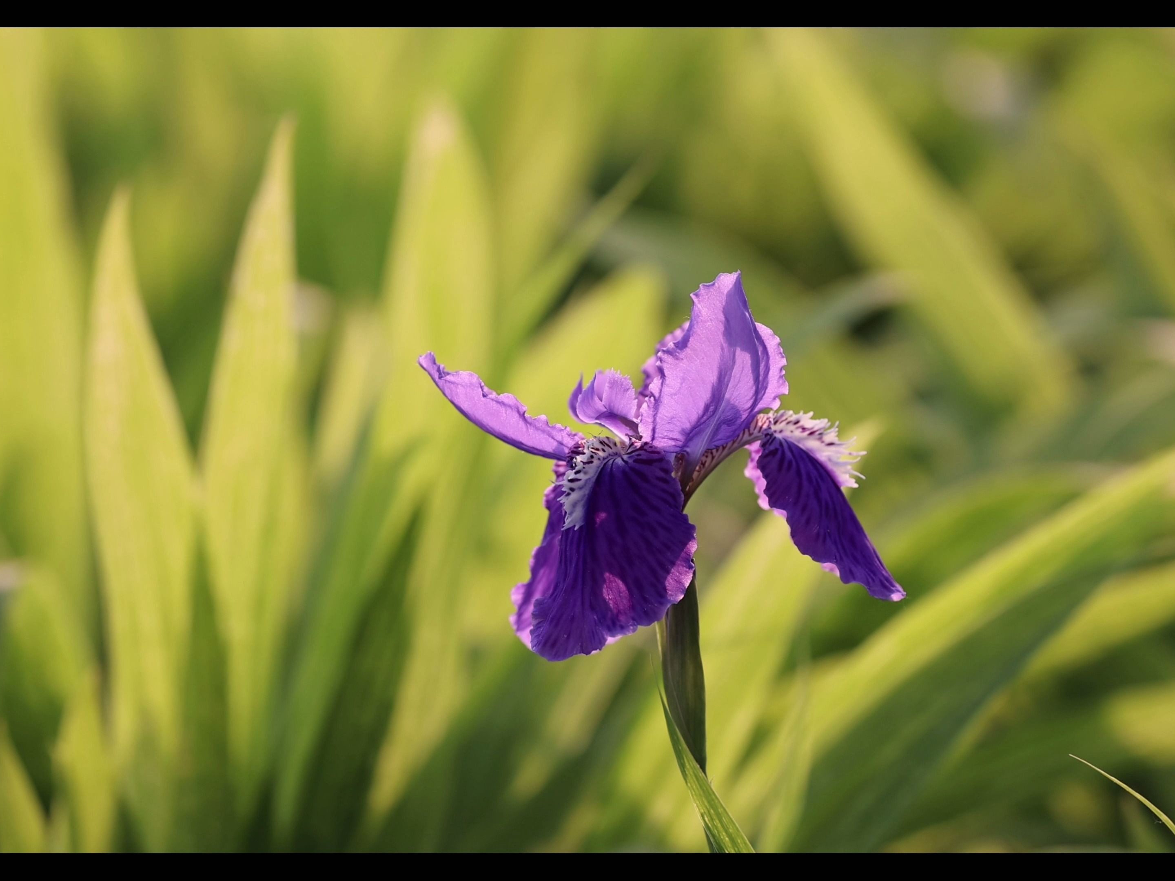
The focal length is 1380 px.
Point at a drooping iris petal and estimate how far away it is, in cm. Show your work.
Pixel: (610, 554)
Edges: (556, 658), (661, 453)
Apparent span = √((661 − 556)² + (658 − 453)²) = 230 px
Physical span ≈ 4.6 cm
Distance = focal length × physical span / apparent span = 1380 × 4.6 / 230 = 27.6 cm
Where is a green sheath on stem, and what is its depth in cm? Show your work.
Pixel: (685, 673)
Edges: (689, 583), (699, 767)
Apparent span = √((699 − 689)² + (767 − 583)²) = 184 px
Physical span ≈ 3.8 cm
Distance = focal length × physical span / apparent span = 1380 × 3.8 / 184 = 28.5 cm
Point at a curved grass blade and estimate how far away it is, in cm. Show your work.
Pixel: (258, 468)
Edges: (240, 818), (280, 124)
Apparent span = √((280 − 240)² + (818 − 124)²) = 695 px
Physical span ≈ 20.9 cm
Distance = focal length × physical span / apparent span = 1380 × 20.9 / 695 = 41.5 cm
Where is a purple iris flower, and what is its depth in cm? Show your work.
Pixel: (661, 471)
Edges: (513, 589), (825, 420)
Apparent span = √((825 − 513)² + (589 − 420)²) = 355 px
Physical span ≈ 7.2 cm
Distance = focal length × physical span / apparent span = 1380 × 7.2 / 355 = 28.0 cm
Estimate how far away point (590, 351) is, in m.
0.56
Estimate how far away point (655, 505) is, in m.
0.28
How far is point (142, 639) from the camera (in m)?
0.41
